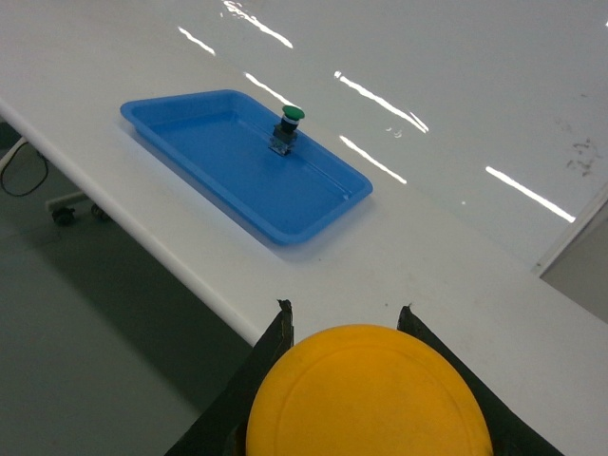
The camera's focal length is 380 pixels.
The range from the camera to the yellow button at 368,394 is sixty-three millimetres.
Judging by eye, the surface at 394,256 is five hundred fifty-eight millimetres from the camera.
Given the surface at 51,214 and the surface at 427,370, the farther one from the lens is the surface at 51,214.
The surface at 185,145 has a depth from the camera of five hundred fifty-three millimetres.
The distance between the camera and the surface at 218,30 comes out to eight hundred eighty-three millimetres.
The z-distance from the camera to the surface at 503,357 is four hundred eighty-nine millimetres.
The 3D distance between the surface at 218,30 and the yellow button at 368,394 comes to nine hundred ninety millimetres.
